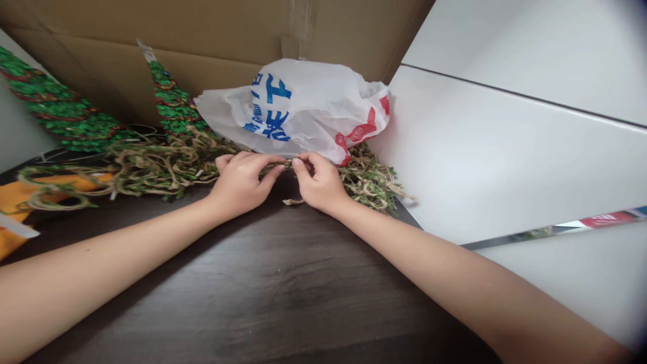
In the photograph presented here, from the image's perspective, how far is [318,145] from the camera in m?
0.298

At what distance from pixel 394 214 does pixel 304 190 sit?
177 millimetres

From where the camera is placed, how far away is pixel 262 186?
0.742ft

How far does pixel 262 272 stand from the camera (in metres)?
0.192

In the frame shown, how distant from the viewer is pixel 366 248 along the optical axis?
23.4 centimetres

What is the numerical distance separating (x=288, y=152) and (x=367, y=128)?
150 mm

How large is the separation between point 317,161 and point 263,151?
11.9 centimetres

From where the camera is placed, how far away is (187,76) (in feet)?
1.314

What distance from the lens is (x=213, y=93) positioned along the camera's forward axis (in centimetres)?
22.1

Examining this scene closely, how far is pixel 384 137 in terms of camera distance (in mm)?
336

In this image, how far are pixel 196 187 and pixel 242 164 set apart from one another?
0.450 feet

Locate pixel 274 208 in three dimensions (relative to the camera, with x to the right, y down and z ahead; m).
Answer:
(-0.070, 0.055, 0.261)

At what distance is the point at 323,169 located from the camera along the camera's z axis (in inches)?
9.12

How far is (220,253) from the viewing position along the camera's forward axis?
202 millimetres

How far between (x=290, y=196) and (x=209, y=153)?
0.187 m

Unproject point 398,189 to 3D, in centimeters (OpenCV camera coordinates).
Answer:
(13.3, 1.4, 26.3)

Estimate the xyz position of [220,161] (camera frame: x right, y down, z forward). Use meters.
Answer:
(-0.142, -0.042, 0.236)
